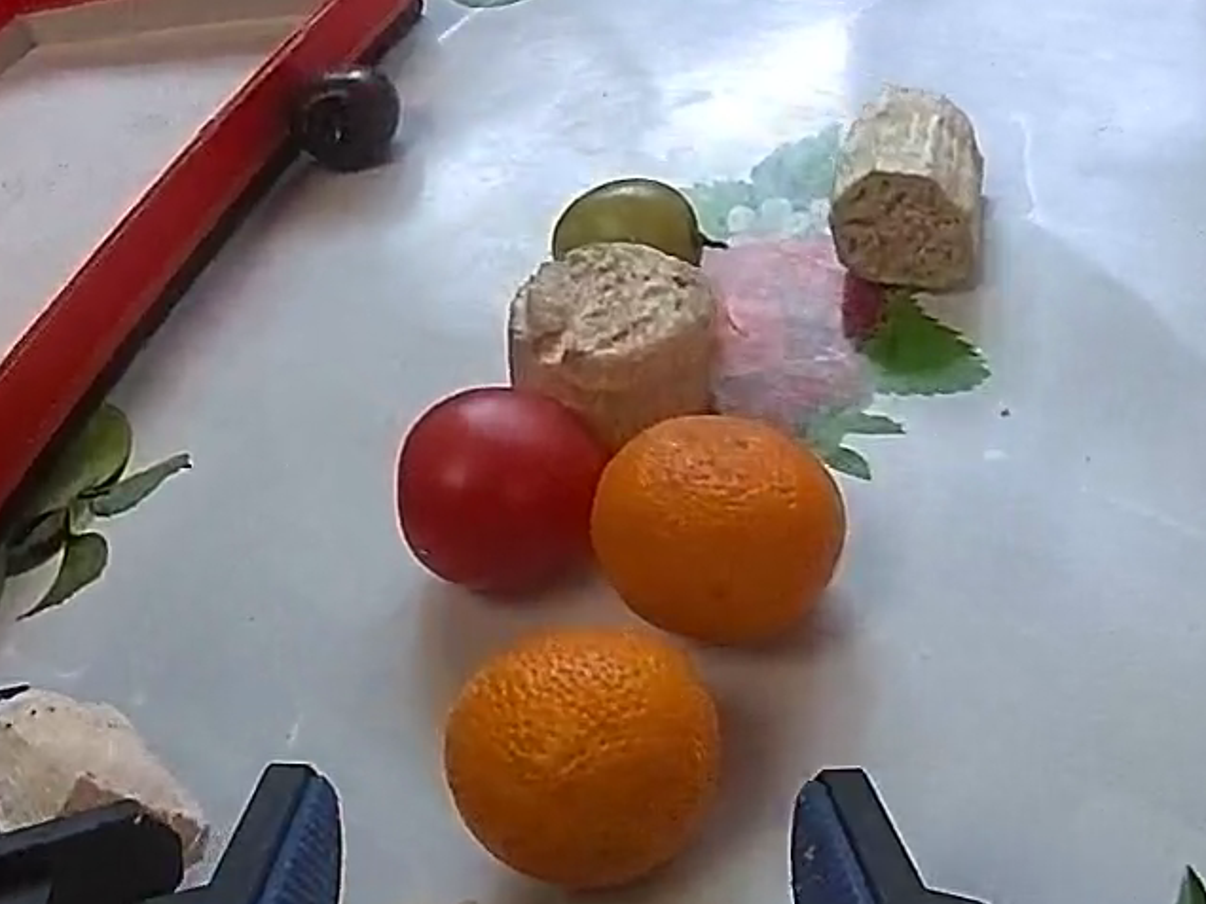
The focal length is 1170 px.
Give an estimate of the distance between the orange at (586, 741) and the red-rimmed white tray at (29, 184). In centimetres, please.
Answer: 28.1
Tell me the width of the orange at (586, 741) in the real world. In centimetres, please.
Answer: 3.4
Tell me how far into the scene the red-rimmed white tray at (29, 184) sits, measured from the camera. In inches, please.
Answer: 12.9
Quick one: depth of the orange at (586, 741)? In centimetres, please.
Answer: 13.8
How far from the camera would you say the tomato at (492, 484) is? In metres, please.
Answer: 0.176
